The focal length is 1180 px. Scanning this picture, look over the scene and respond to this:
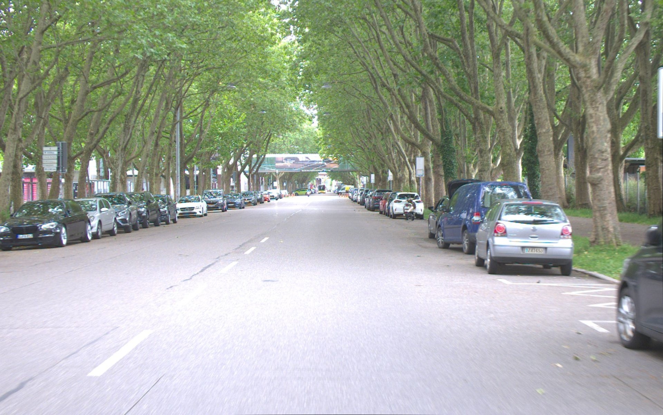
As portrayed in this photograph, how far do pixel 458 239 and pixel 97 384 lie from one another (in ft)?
75.6

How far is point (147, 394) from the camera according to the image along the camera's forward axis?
886cm

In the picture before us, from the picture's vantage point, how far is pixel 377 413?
816 cm

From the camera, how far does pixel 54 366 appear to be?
10.3m

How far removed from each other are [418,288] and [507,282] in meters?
2.56

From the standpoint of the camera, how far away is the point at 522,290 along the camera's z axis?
19213mm

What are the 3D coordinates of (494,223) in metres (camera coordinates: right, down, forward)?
(3.48, 0.42, 24.86)

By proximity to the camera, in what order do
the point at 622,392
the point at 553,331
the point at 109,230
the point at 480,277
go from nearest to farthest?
the point at 622,392 → the point at 553,331 → the point at 480,277 → the point at 109,230

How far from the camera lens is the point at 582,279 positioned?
21.8 m

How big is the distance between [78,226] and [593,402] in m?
28.7

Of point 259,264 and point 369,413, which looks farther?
point 259,264

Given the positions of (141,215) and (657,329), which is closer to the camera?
(657,329)

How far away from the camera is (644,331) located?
11613 mm

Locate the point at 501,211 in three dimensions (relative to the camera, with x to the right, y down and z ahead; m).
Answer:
(3.51, 0.17, 24.17)

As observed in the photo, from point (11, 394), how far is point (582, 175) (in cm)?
6800

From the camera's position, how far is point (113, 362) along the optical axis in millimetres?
10412

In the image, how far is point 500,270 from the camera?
893 inches

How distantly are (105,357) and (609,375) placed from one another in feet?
15.0

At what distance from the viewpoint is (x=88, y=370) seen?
33.0 ft

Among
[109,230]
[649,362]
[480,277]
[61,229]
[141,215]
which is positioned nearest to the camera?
[649,362]

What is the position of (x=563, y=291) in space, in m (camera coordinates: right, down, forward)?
(3.79, 1.41, 19.14)

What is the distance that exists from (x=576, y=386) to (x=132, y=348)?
4362 mm

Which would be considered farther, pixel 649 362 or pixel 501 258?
pixel 501 258
